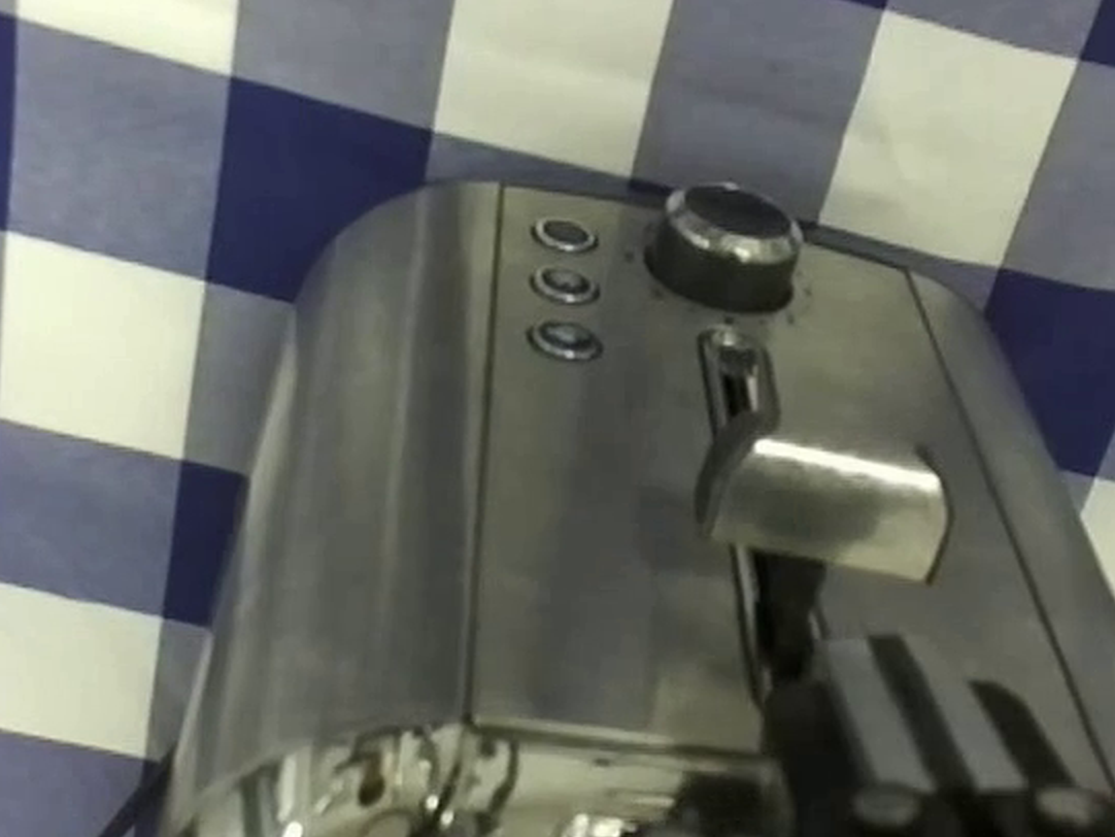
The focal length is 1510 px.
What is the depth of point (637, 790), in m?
0.178
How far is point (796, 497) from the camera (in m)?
0.196
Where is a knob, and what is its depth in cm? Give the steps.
Position in the image: (724, 246)
Endpoints: (656, 224), (793, 269)
Size in the image = √((793 - 656)² + (269 - 224)²) = 144 px
Real size ≈ 2.6 cm
Distance from the camera = focal length × real size / size in the image = 1510 × 2.6 / 144 = 27.3 cm
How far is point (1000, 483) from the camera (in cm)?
24.1
